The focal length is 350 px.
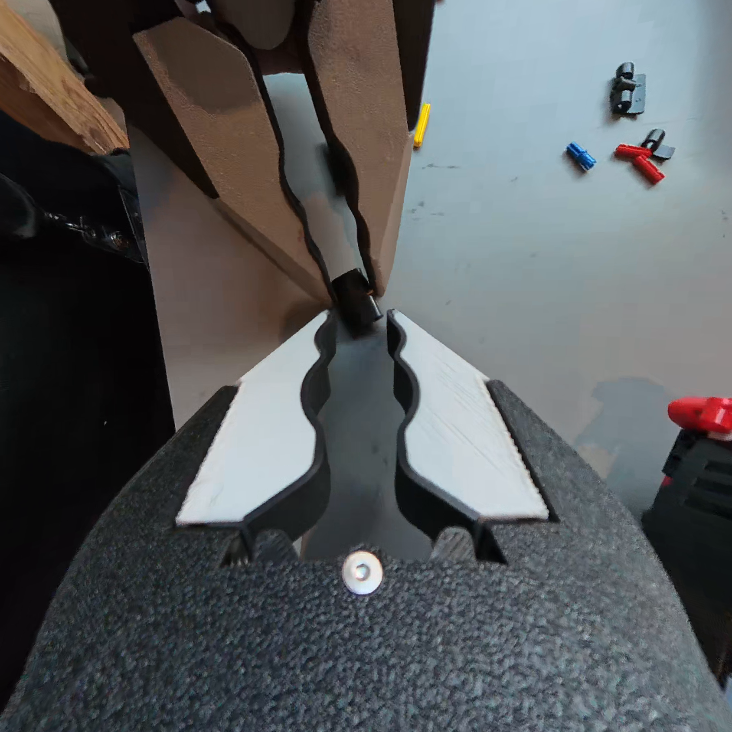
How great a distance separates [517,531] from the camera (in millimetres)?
63

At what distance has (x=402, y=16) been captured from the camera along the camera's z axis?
0.293 ft

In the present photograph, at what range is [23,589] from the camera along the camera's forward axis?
133 mm

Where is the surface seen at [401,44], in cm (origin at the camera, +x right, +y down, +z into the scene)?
(1.0, -9.0, 9.3)

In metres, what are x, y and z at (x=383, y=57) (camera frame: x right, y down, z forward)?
(0.005, -0.088, 0.094)

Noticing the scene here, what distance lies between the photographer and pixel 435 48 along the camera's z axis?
0.18 meters

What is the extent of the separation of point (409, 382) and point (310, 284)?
64 mm

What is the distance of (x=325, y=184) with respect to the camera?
16.8cm

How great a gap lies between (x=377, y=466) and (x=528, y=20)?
9.75 inches

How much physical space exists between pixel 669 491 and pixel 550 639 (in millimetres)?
89

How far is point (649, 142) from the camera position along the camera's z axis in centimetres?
16.4

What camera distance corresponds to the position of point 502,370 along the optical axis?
15.4 cm

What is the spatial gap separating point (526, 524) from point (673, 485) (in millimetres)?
75

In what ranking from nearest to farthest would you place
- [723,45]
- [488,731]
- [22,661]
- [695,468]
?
[488,731] < [695,468] < [22,661] < [723,45]

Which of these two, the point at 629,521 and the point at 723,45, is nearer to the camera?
the point at 629,521

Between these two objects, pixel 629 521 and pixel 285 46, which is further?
pixel 285 46

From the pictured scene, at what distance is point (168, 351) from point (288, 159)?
11.1cm

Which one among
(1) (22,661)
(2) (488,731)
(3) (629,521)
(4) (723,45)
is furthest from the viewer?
(4) (723,45)

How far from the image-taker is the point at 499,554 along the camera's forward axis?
0.06m

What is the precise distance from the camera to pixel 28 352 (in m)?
0.13

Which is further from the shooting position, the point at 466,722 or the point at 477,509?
the point at 477,509

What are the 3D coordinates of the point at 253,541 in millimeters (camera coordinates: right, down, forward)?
(-20, 32, 65)

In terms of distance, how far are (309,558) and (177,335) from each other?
11.2cm
